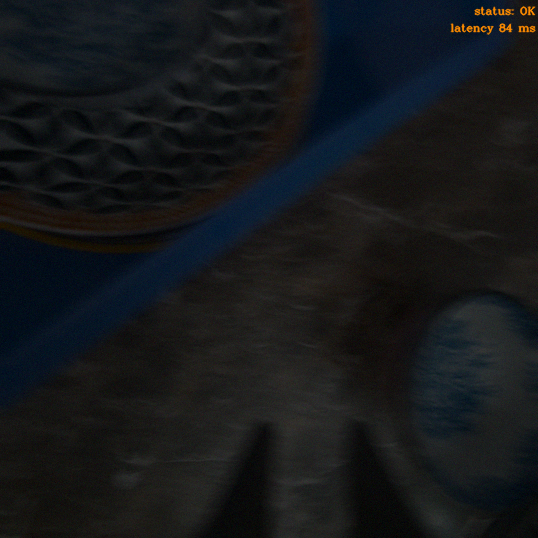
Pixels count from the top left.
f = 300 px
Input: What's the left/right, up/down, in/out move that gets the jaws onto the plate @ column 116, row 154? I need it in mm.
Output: From the current fingertip position, the plate @ column 116, row 154 is reached by moving 98 mm left, 67 mm up and 106 mm forward.
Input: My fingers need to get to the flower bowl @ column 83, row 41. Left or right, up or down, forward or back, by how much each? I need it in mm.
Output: The end effector reaches the flower bowl @ column 83, row 41 with its fingertips after moving 106 mm left, 114 mm up and 115 mm forward.
